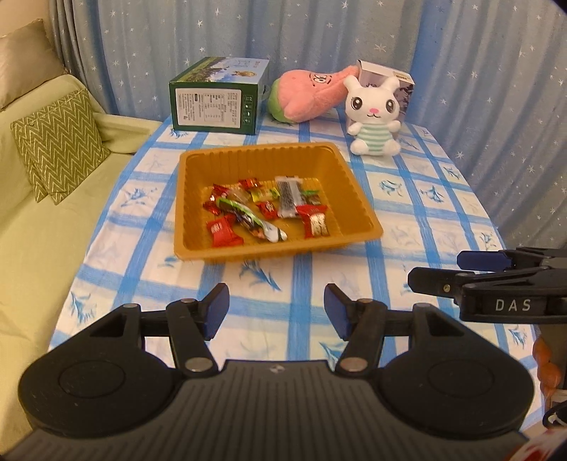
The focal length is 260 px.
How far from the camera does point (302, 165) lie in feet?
1.530

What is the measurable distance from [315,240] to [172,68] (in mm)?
981

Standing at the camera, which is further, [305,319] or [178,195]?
[178,195]

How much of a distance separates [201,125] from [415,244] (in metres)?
0.516

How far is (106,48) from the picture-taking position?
827mm

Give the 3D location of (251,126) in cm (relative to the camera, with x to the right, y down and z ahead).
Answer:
(-5.8, -22.0, 56.4)

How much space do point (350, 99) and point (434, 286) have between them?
1.592 feet

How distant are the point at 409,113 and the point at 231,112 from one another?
60.3 centimetres

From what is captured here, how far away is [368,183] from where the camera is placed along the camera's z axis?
0.502m

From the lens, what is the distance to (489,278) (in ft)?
0.363

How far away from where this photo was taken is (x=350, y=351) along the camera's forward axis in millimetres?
65

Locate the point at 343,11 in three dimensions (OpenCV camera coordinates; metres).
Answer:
(0.206, -0.653, 0.599)

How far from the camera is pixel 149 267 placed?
0.342 meters

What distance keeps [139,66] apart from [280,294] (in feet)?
3.784

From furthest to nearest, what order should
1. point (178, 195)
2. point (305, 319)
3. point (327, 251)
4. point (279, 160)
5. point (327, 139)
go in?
point (327, 139) → point (279, 160) → point (327, 251) → point (178, 195) → point (305, 319)

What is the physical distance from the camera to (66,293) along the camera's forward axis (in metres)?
0.613

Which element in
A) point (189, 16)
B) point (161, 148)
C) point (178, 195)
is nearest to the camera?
point (178, 195)

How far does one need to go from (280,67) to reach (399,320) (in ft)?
2.884

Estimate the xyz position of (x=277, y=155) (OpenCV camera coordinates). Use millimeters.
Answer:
(0, -118, 445)

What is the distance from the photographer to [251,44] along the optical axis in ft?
2.471

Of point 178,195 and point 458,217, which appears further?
point 458,217

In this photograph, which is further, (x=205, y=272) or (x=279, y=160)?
(x=279, y=160)

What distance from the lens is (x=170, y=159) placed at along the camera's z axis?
499mm
